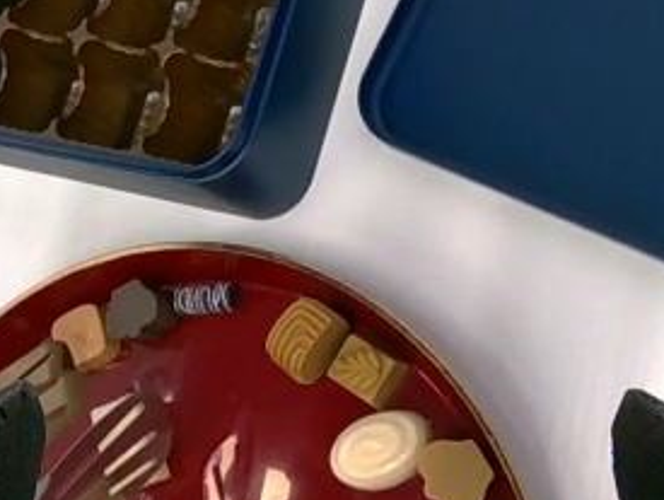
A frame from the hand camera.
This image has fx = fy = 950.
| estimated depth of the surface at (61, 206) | 43.1cm |
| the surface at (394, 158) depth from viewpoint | 37.4cm |
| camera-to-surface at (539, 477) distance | 32.4cm |
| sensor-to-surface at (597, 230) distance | 33.3cm |
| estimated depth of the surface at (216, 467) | 36.7cm |
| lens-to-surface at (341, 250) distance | 37.3cm |
